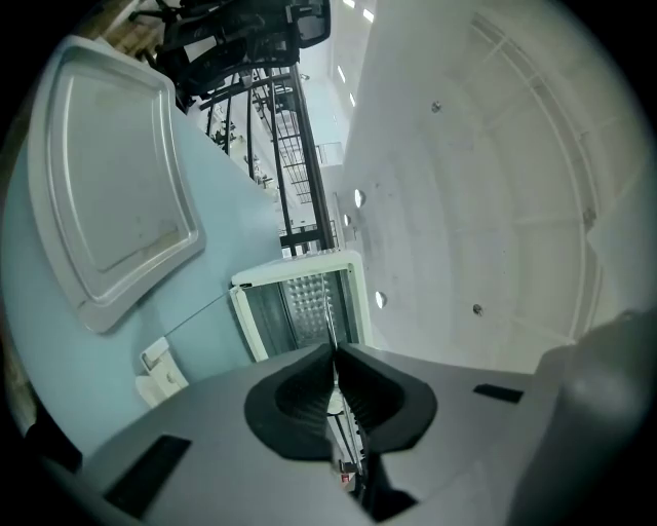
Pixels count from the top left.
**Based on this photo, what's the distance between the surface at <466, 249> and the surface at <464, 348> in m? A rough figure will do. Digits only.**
2.1

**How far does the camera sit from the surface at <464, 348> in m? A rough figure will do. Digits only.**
2.4

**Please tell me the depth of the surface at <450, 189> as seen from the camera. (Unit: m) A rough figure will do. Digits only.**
2.2

